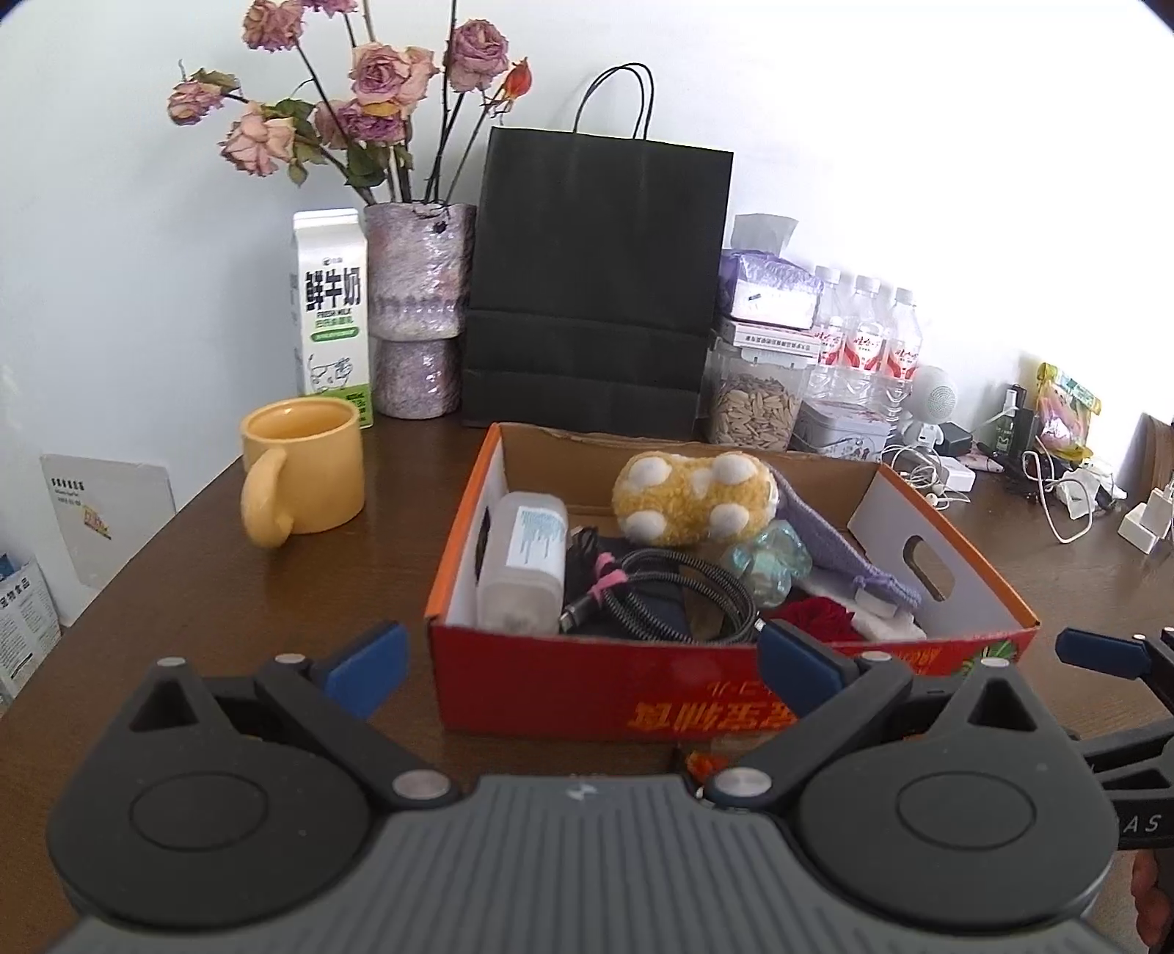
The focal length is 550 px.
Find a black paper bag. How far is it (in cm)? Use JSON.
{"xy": [593, 289], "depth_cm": 53.4}
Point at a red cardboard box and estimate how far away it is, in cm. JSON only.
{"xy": [556, 687], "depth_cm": 21.8}
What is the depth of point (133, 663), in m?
0.225
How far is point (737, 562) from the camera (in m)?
0.319
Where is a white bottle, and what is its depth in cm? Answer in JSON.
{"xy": [519, 588], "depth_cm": 24.9}
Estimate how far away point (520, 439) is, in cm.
40.8
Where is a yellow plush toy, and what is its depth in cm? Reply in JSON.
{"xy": [666, 498], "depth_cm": 32.2}
